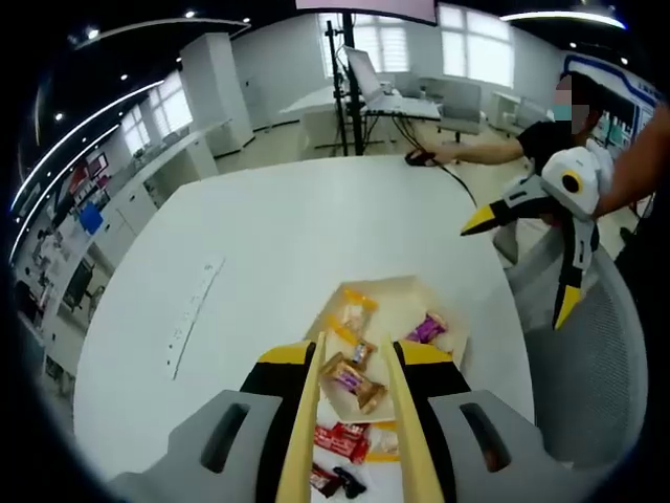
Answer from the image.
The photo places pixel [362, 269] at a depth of 383mm.
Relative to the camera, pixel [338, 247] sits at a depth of 425mm.
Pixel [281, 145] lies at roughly 3130mm from the camera.
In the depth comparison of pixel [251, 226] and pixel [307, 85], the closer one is pixel [251, 226].
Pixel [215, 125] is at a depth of 2648mm.
